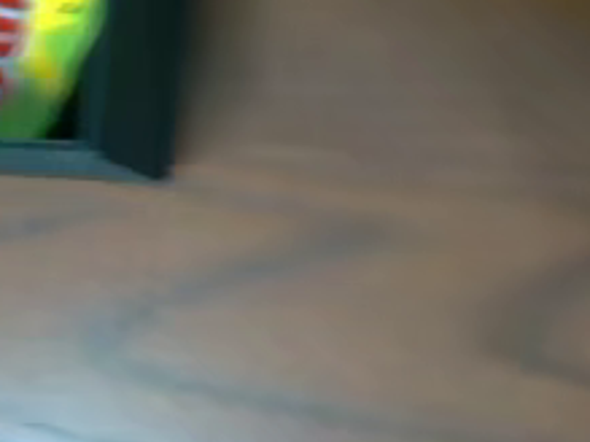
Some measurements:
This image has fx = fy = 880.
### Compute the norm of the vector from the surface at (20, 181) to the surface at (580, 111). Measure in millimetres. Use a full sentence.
The distance from the surface at (20, 181) to the surface at (580, 111) is 196 millimeters.

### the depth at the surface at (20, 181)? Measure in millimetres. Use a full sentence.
The z-distance from the camera to the surface at (20, 181) is 315 millimeters.

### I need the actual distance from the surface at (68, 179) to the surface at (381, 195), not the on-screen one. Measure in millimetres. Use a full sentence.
The vector from the surface at (68, 179) to the surface at (381, 195) has a length of 112 millimeters.

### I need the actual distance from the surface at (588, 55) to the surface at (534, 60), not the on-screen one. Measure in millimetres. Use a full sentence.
Measured in 3D, the distance from the surface at (588, 55) to the surface at (534, 60) is 17 millimeters.

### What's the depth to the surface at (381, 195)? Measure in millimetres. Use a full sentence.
The distance between the lens and the surface at (381, 195) is 303 millimeters.

